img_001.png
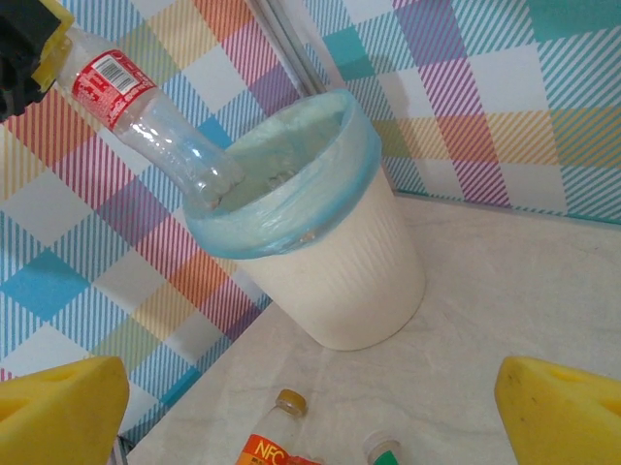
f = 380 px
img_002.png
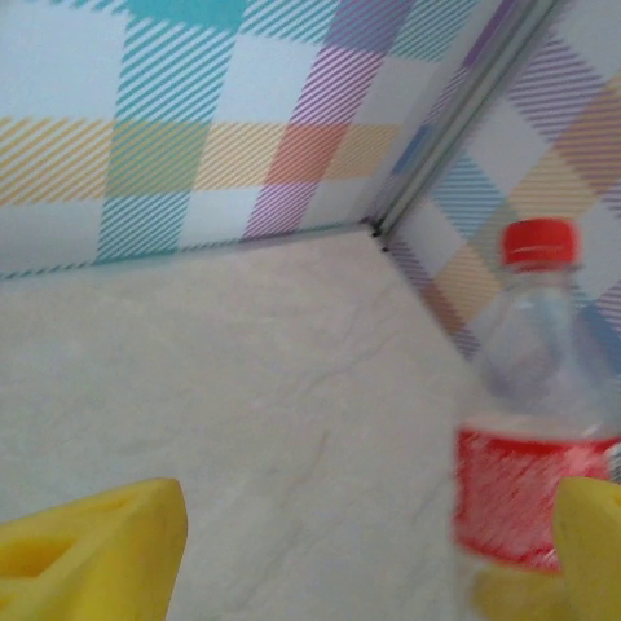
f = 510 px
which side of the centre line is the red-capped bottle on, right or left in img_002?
right
